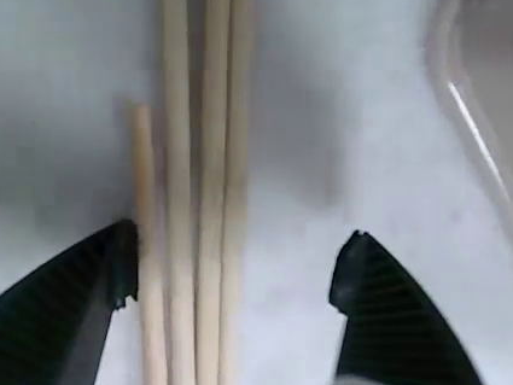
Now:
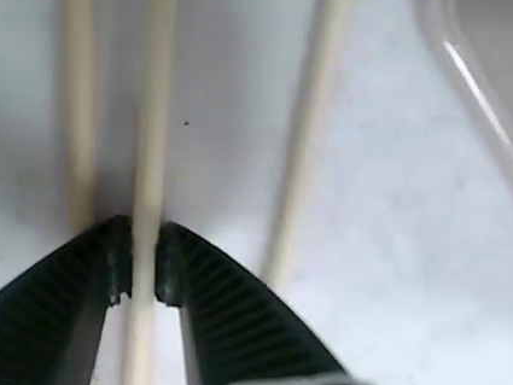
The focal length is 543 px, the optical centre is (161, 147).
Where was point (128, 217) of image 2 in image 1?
[135, 222]
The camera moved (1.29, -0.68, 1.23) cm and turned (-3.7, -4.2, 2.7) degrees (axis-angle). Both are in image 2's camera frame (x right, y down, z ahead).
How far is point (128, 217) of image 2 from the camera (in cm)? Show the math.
Match in image 1: (135, 222)
Lens distortion: small
With the camera's turn undone = (135, 222) rotated by (3.7, 4.2, -2.7) degrees = (178, 187)
Disparity in x = 178 − 128 = 50 px
Pixels from centre = 178 − 161 = 17 px
Depth = (focal length × move right − pixels from centre × move ahead) ÷ disparity = (543 × 1.29 − 17 × 1.23) ÷ 50 = (700.47 − 20.91) ÷ 50 = 679.56 ÷ 50 = 13.6 cm
